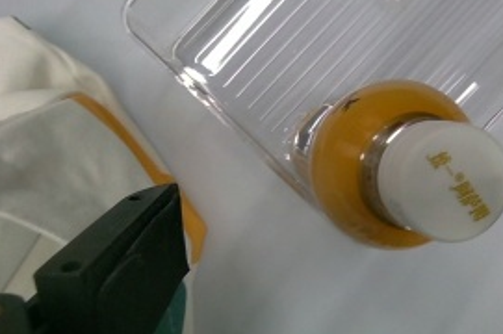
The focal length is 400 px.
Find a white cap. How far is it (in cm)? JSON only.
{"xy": [444, 171], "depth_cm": 9.7}
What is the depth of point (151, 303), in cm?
8.1
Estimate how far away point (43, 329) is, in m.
0.061
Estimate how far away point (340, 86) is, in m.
0.257
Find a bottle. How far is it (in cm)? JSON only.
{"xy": [403, 169], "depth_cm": 9.7}
